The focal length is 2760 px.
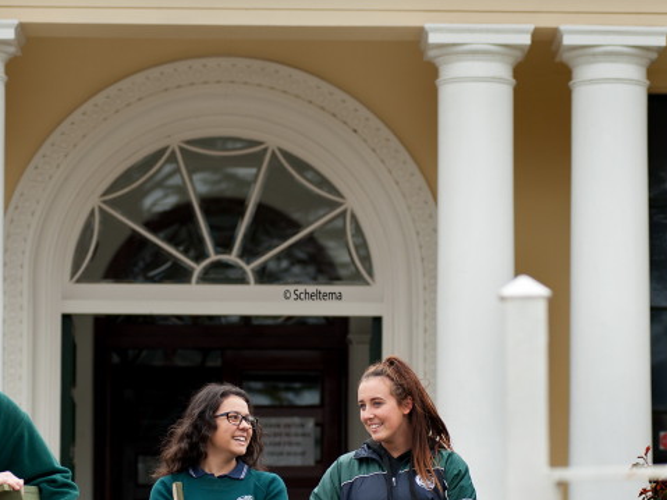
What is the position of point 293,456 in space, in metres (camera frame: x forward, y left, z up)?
(19.73, 0.29, -1.47)

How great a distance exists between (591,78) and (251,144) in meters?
3.25

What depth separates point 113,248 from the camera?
1766cm

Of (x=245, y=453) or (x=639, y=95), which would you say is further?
(x=639, y=95)

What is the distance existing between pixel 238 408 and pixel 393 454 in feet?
1.95

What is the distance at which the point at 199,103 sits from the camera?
694 inches

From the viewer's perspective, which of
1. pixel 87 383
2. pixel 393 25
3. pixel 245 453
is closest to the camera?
pixel 245 453

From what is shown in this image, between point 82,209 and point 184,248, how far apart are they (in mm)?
695

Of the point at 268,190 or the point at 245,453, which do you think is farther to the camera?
the point at 268,190

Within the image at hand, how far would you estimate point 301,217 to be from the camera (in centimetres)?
1772

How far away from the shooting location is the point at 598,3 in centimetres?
1516

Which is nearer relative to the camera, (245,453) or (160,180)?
(245,453)

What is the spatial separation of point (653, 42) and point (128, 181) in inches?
161

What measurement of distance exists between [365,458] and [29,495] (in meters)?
1.29

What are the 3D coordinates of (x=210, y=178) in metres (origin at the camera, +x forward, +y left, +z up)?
(17.71, 0.79, 0.46)

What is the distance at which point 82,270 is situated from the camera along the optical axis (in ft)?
57.8

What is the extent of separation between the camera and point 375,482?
9406 millimetres

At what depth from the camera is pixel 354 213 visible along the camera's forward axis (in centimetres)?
1774

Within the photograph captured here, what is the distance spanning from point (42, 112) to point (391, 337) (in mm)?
2650

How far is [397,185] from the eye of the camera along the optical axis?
1760 cm

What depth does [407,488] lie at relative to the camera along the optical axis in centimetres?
937

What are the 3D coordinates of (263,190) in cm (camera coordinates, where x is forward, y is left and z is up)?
(1770, 45, 38)

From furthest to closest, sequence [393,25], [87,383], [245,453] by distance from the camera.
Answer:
[87,383]
[393,25]
[245,453]
